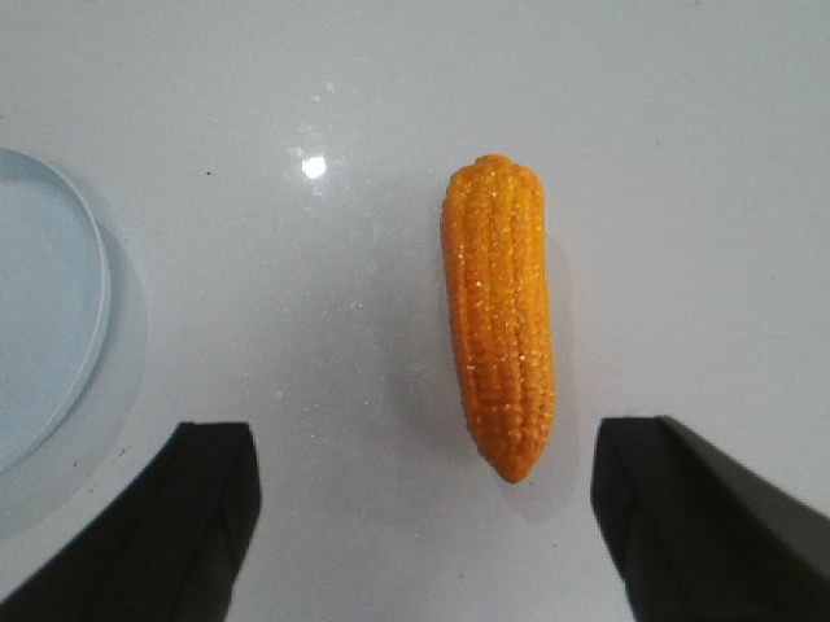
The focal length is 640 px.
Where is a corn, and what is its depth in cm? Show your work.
Pixel: (499, 331)
Edges: (489, 154), (508, 480)
Size in the image = sqrt((508 - 489)**2 + (480 - 154)**2) = 327 px
Real size ~ 14.0 cm
Depth = focal length * real size / size in the image = 640 * 14.0 / 327 = 27.4 cm
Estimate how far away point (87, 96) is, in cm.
37.1
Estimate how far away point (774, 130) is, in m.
0.32
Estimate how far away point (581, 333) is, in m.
0.30
